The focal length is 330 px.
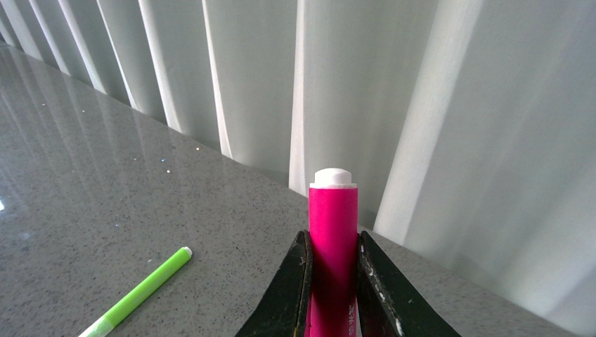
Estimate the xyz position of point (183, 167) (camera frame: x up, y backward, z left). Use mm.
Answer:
(7, -541, 191)

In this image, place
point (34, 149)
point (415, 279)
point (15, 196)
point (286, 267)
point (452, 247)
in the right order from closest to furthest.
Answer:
1. point (286, 267)
2. point (415, 279)
3. point (452, 247)
4. point (15, 196)
5. point (34, 149)

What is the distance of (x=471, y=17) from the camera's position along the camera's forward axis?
0.229 meters

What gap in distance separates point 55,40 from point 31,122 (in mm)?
335

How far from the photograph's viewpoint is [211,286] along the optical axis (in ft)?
1.124

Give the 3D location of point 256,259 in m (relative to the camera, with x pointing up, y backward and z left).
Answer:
(-0.101, -0.376, 0.048)

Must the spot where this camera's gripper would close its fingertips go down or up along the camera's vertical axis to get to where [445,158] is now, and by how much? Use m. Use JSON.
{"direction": "up", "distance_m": 0.035}

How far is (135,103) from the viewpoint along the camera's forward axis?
0.718 meters

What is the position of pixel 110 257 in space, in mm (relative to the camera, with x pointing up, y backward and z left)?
(-99, -376, 218)

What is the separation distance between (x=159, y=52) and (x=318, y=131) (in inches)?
13.30

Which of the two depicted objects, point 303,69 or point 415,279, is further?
point 415,279

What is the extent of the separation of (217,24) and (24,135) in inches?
19.08

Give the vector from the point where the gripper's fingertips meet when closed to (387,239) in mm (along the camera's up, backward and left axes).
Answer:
(-63, -307, -103)

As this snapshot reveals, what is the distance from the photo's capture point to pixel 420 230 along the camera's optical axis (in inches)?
14.88

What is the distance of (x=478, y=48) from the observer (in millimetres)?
243

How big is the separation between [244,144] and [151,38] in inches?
9.23

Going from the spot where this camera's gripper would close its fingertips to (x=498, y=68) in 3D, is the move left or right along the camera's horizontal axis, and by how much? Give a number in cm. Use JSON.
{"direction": "right", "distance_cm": 15.1}

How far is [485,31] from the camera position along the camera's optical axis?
0.236m

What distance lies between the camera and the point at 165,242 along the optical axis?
1.298 ft

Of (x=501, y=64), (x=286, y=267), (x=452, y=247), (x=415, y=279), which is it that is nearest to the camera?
(x=286, y=267)

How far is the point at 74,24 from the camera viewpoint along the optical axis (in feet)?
2.397

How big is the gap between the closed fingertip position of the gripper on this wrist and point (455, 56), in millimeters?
215

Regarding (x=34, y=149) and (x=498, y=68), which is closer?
(x=498, y=68)

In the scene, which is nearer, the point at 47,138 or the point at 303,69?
the point at 303,69

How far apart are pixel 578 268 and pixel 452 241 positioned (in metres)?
0.119

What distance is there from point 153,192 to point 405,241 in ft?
1.181

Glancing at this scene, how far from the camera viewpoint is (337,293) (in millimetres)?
89
